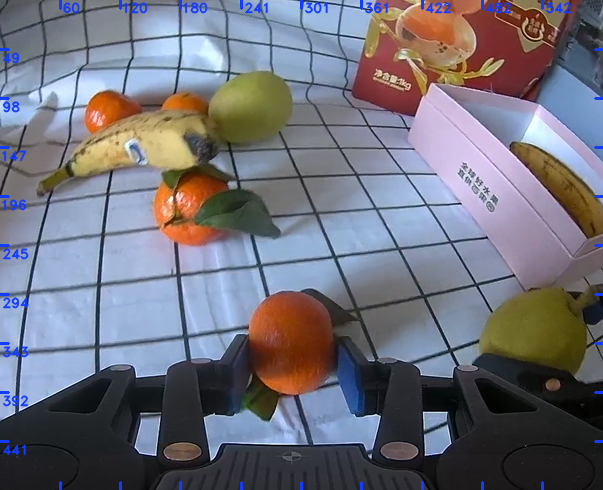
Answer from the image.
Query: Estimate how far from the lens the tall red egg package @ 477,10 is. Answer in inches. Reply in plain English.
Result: Roughly 11.2 in.
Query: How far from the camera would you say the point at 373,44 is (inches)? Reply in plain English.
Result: Maybe 13.4 in.
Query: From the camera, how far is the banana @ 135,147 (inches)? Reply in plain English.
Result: 7.9 in from the camera.
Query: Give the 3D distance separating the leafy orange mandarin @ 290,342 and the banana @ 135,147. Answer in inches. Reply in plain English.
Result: Straight line: 6.0 in.
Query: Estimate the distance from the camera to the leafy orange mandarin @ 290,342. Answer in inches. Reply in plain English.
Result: I'd estimate 5.0 in.
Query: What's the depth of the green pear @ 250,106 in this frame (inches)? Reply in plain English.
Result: Estimated at 10.1 in.
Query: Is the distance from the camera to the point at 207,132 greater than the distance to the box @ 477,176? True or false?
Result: false
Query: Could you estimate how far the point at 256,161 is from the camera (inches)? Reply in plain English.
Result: Its depth is about 11.0 in.
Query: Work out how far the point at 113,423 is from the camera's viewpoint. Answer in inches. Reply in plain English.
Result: Estimated at 2.5 in.
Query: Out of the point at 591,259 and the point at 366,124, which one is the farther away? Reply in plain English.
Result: Probably the point at 366,124.
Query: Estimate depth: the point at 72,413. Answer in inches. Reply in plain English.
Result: Roughly 2.4 in from the viewpoint.
